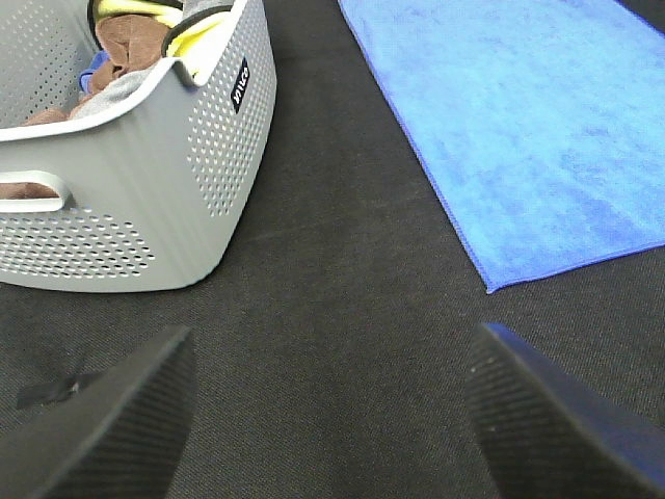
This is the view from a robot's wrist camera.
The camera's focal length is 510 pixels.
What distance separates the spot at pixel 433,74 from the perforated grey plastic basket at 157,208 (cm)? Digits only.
38.4
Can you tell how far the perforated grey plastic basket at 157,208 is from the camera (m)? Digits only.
0.367
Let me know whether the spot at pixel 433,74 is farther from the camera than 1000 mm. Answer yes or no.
no
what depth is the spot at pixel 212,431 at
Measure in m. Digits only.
0.364
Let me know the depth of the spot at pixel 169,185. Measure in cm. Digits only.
36.5
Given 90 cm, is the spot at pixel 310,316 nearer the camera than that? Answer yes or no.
yes
